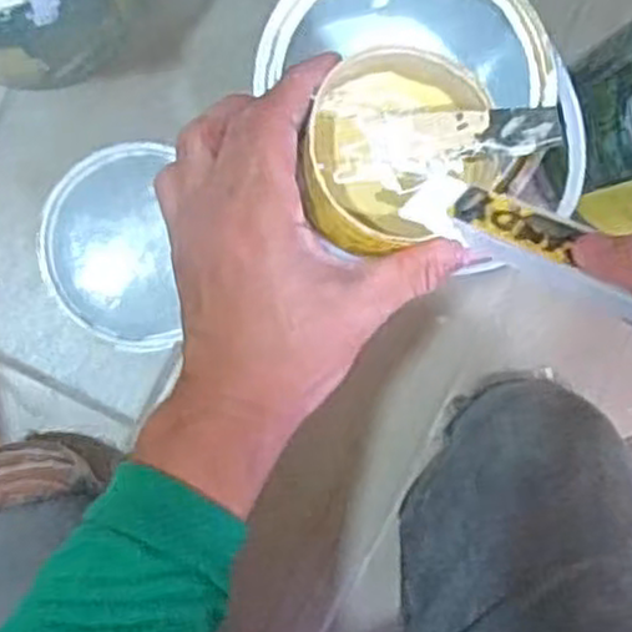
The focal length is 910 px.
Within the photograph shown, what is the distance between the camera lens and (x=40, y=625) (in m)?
0.322

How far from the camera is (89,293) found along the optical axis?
67.9 centimetres

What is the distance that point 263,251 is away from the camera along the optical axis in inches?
14.08

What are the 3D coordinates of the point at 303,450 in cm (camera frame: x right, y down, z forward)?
(-1.0, 10.4, 70.1)

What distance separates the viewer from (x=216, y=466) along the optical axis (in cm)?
35.9

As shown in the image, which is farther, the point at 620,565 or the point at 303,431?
the point at 303,431

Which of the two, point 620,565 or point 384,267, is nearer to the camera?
point 384,267

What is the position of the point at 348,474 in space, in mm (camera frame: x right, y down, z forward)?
(24, 123, 702)

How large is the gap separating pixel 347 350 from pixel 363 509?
35.1cm

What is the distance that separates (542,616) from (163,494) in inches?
10.27

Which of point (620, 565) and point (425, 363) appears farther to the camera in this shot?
point (425, 363)

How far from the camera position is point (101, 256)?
0.679 meters

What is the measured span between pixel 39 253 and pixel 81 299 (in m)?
0.047

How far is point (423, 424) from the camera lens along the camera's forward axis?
2.323 ft

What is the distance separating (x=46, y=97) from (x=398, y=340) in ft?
1.069

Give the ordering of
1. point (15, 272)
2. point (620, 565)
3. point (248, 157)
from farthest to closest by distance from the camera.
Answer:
1. point (15, 272)
2. point (620, 565)
3. point (248, 157)

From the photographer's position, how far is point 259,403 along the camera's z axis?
36.5 cm

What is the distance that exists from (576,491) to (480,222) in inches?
9.49

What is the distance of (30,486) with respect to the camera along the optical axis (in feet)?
1.854

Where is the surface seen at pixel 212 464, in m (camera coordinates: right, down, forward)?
(-0.042, 0.059, 0.359)

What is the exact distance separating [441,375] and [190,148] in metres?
0.370

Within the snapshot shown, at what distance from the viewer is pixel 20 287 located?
67.4 centimetres

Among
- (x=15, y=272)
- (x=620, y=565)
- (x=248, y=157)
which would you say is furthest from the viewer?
(x=15, y=272)
